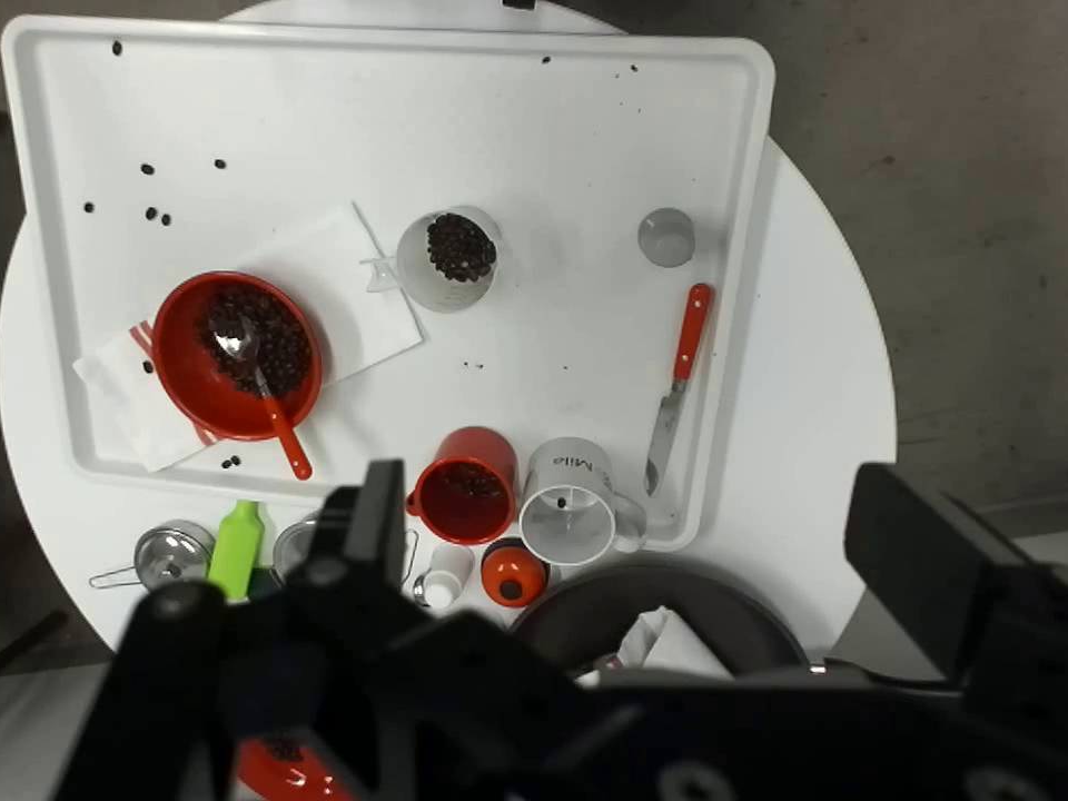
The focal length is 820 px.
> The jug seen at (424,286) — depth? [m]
0.738 m
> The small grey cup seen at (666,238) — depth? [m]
0.674 m
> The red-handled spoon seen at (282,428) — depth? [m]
0.759 m
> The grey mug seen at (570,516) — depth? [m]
0.781 m
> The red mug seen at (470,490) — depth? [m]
0.792 m
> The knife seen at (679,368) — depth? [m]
0.732 m
